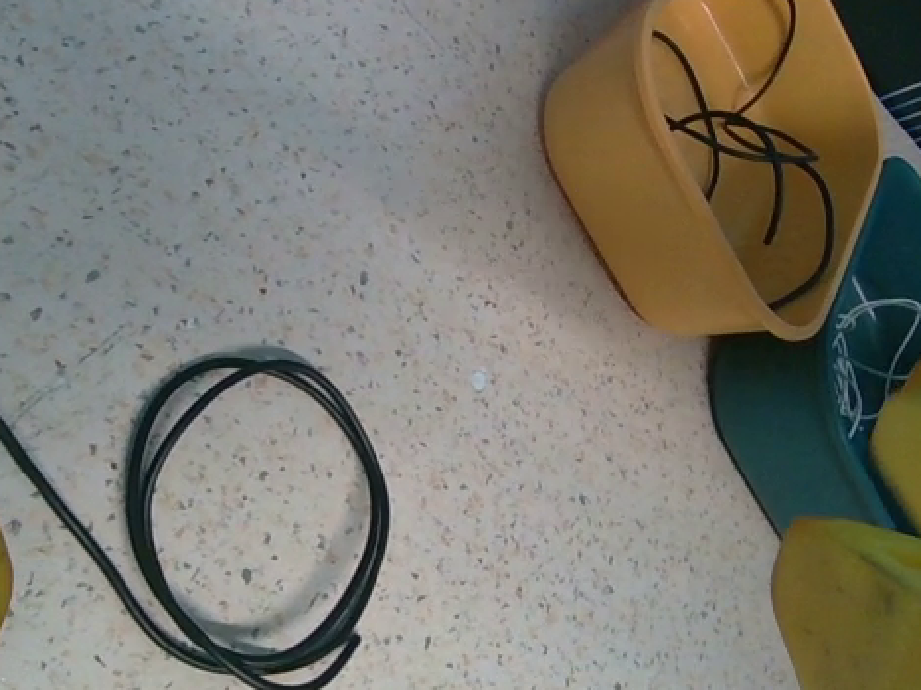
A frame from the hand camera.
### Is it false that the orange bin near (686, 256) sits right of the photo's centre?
No.

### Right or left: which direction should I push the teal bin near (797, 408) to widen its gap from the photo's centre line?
Right.

